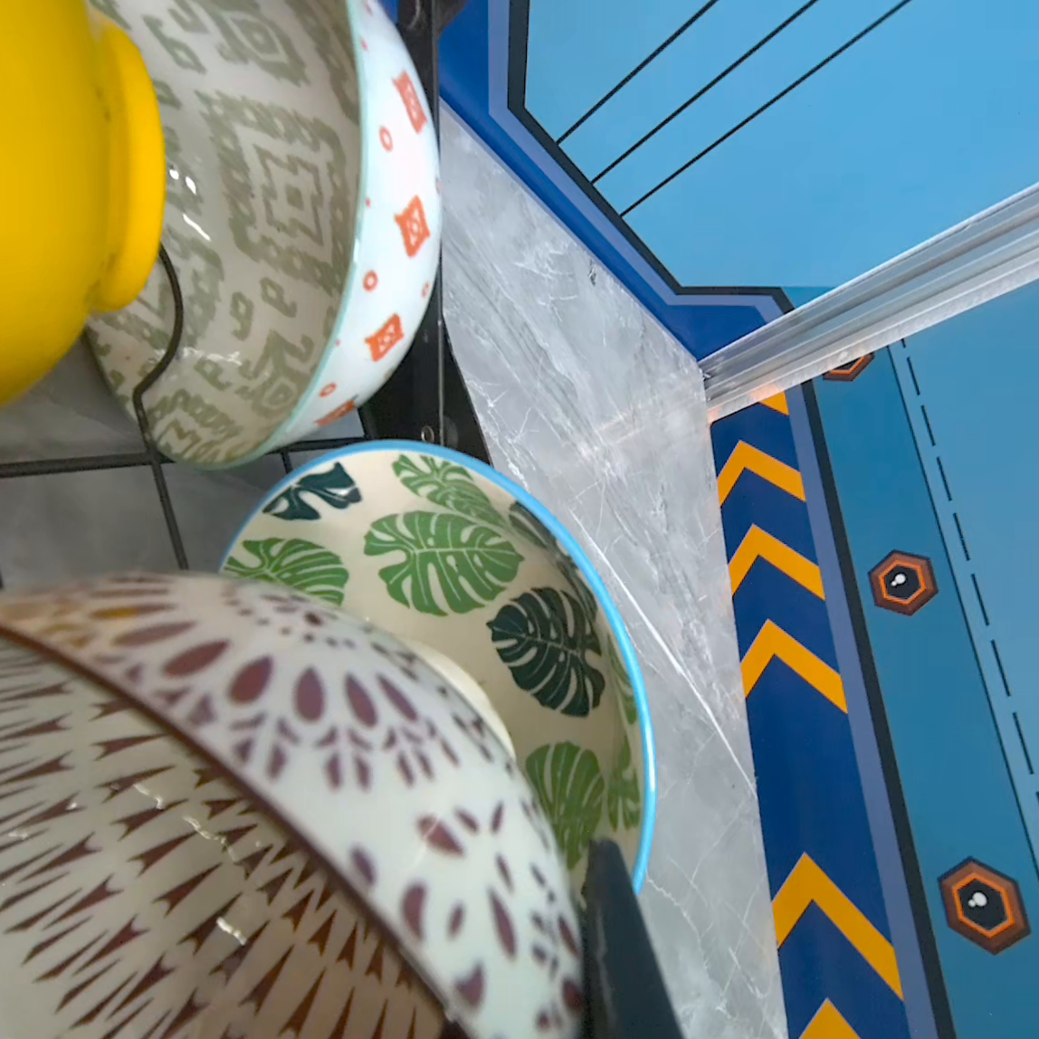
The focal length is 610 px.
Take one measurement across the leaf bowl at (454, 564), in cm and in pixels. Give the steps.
True size ≈ 10.0 cm
Edge pixels: (301, 466), (655, 779)
Size in pixels = √((655 − 301)² + (779 − 466)²) = 473 px
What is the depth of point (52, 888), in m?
0.110
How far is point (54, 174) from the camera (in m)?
0.088
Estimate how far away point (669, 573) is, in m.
0.401
